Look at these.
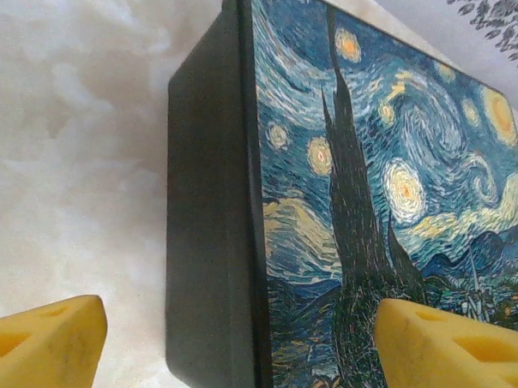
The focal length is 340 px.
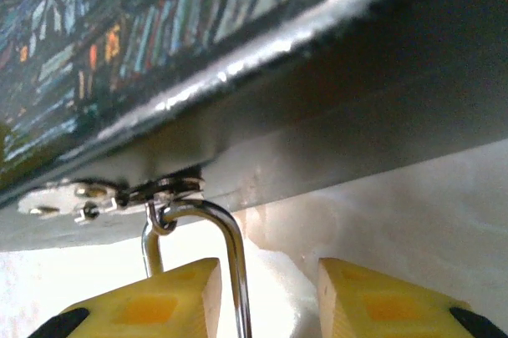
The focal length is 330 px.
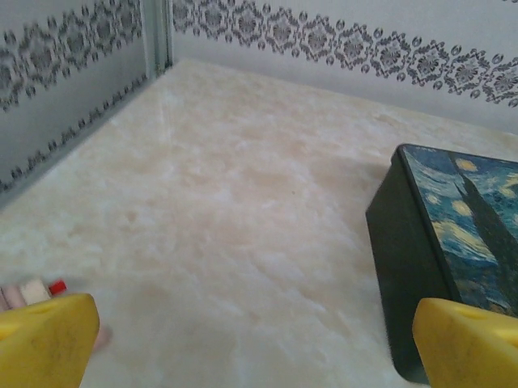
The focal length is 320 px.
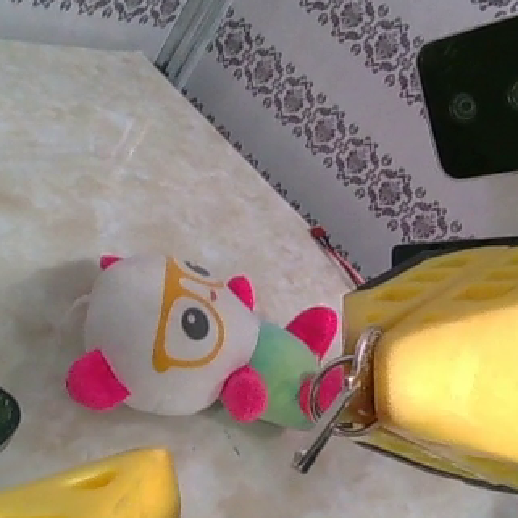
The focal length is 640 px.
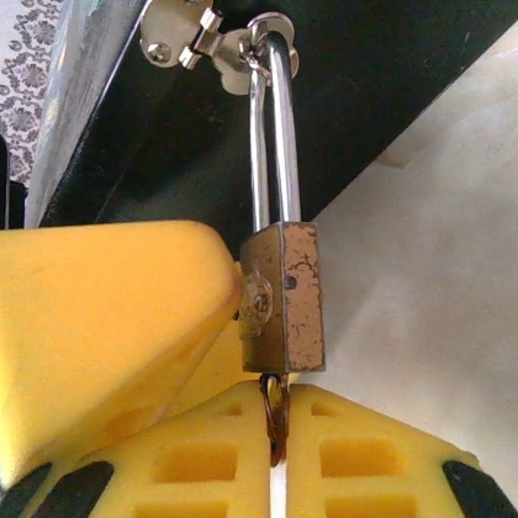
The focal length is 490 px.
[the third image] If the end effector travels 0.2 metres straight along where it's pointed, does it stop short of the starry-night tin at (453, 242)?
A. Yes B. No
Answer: B. No
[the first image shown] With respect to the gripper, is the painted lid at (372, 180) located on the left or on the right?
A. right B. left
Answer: A. right
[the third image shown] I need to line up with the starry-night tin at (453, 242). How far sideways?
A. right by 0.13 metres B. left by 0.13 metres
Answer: A. right by 0.13 metres
